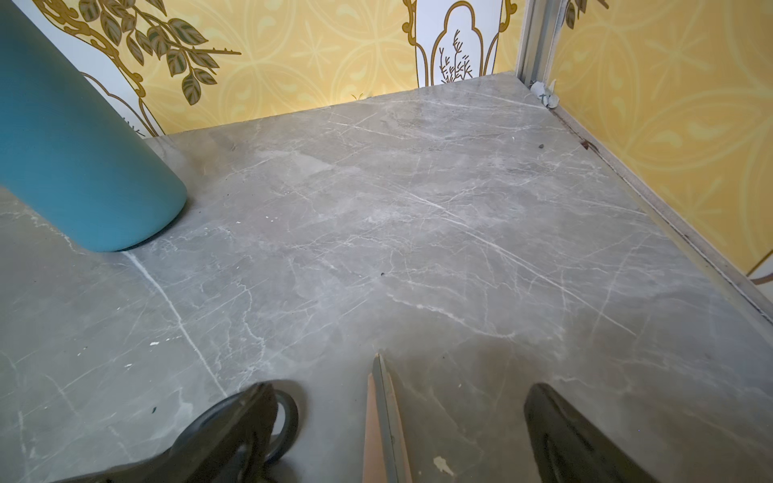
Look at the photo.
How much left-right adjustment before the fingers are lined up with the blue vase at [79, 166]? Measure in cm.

Left by 24.9 cm

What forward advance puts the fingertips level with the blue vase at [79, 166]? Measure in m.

0.151 m

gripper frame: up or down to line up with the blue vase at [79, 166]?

Up

